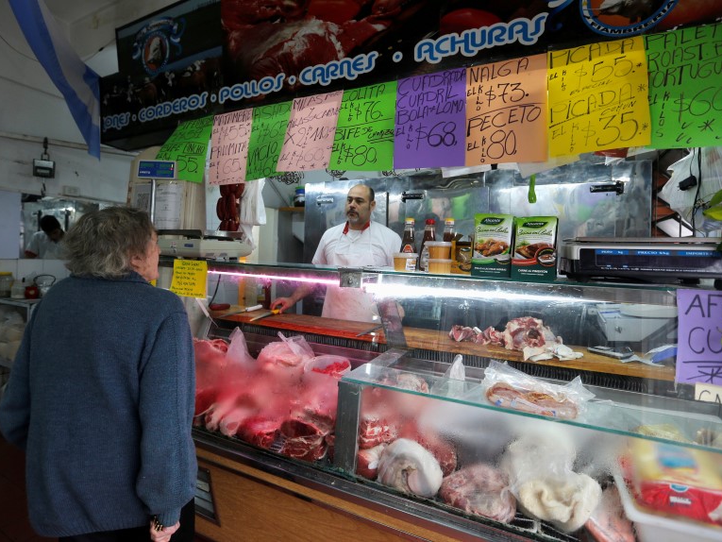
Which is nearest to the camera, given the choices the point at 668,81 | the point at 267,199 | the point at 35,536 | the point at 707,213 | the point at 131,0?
the point at 707,213

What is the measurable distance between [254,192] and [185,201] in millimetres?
459

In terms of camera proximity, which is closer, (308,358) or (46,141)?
(308,358)

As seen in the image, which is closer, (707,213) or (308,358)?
(707,213)

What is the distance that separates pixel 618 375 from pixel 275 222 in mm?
6275

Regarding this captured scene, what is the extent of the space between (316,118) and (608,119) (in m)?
1.35

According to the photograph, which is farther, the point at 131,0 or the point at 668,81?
the point at 131,0

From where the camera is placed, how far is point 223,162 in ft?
8.10

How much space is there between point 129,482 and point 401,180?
5100mm

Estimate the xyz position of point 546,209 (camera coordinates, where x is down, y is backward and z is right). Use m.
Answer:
(-0.78, -5.24, 2.34)

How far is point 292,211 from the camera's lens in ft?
25.4

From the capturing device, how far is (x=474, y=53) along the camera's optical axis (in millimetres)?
1869

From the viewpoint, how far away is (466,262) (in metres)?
2.00

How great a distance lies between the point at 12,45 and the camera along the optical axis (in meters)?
4.75

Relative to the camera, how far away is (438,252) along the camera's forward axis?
2.02 m

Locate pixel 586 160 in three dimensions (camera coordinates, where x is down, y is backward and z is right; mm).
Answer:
(-1273, -4833, 2609)

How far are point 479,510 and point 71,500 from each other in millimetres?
1494

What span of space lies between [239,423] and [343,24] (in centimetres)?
216

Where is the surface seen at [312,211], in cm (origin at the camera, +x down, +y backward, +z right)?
(-97, -669, -78)

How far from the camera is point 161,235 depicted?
263 cm

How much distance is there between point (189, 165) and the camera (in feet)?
8.36

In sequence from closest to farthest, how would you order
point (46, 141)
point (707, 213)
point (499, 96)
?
1. point (707, 213)
2. point (499, 96)
3. point (46, 141)

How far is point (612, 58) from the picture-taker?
1601mm
